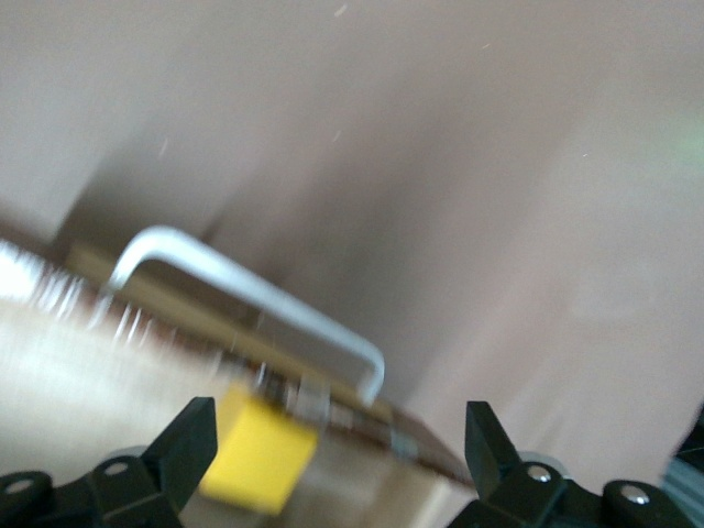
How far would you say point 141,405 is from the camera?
10.19 inches

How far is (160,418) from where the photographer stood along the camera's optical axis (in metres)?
0.263

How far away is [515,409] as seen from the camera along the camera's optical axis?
0.515 m

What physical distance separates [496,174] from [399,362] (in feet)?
0.728

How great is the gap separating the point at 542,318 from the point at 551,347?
4.2 cm

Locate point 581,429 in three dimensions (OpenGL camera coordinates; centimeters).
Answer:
(29.9, -21.3, -56.0)

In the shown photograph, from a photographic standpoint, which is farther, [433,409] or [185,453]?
[433,409]

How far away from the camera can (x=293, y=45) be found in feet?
1.173

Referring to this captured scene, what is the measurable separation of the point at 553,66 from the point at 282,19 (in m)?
0.284

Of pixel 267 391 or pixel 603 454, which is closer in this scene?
pixel 267 391

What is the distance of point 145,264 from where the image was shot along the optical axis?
353mm

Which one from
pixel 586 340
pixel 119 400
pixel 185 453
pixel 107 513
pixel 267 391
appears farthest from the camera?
pixel 586 340

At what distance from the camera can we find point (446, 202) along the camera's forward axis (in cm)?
43.2

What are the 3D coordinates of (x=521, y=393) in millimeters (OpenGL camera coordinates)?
(201, -151, -513)

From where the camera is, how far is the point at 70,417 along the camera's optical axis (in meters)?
0.247

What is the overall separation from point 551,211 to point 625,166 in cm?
11.6

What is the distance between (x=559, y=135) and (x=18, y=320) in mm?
498

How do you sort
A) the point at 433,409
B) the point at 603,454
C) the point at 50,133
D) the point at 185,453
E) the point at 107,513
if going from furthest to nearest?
the point at 603,454, the point at 433,409, the point at 50,133, the point at 185,453, the point at 107,513

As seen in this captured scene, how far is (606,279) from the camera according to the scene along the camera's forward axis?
0.524 meters

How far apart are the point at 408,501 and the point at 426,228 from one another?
24.5cm

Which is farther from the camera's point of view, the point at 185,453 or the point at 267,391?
the point at 267,391

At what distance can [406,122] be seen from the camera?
40.3 centimetres

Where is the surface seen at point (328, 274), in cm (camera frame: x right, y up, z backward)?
(-2.6, -0.5, -40.6)
